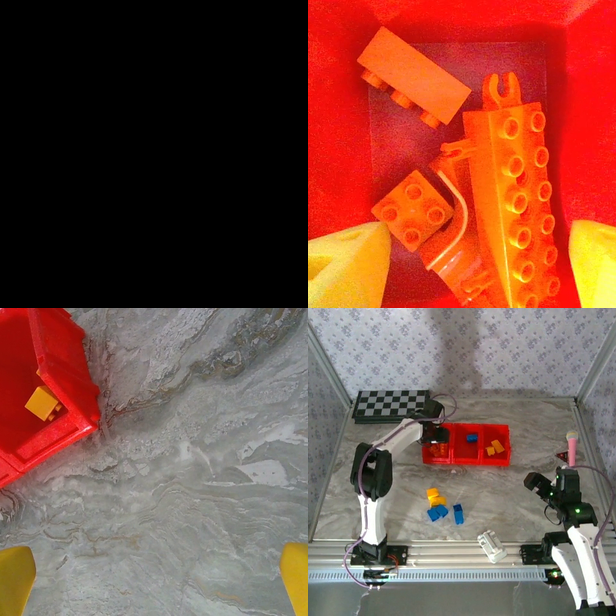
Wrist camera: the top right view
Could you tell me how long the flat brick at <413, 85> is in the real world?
about 4.5 cm
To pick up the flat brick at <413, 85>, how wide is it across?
about 2.3 cm
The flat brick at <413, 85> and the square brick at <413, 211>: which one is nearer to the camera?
the flat brick
